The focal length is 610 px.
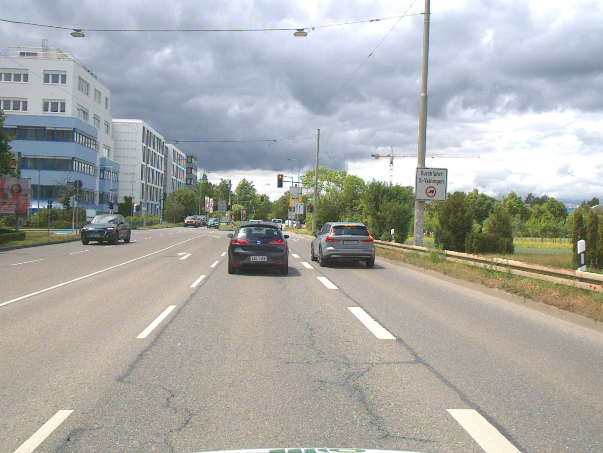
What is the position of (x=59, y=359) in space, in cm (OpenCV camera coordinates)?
(-263, 138, 656)

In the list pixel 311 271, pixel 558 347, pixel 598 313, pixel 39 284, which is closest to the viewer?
pixel 558 347

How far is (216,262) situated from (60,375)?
16.0 meters

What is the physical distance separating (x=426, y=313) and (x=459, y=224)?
43210 millimetres

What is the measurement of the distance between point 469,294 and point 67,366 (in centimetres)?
944

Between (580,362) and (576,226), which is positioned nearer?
(580,362)

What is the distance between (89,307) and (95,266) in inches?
376

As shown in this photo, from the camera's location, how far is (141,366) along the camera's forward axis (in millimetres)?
6419

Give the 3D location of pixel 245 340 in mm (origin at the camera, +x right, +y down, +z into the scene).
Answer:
(-730, 1403, 7876)

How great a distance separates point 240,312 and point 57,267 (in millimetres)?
11179

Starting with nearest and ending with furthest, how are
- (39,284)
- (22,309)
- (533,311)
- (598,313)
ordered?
1. (598,313)
2. (22,309)
3. (533,311)
4. (39,284)

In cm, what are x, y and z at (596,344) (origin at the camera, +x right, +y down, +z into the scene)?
(383, 146, 803)

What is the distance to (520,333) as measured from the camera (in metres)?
8.80

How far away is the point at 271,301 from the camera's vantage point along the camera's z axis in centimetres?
1166

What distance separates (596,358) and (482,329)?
1.97 m

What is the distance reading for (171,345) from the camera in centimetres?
745

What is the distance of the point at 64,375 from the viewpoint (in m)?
5.87

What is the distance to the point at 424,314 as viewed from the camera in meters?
10.4

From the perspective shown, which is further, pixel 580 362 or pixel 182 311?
pixel 182 311

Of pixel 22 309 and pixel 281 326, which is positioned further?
pixel 22 309

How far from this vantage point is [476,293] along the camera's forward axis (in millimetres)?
13641

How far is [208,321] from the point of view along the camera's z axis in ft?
30.4

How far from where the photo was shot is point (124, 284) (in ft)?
46.5
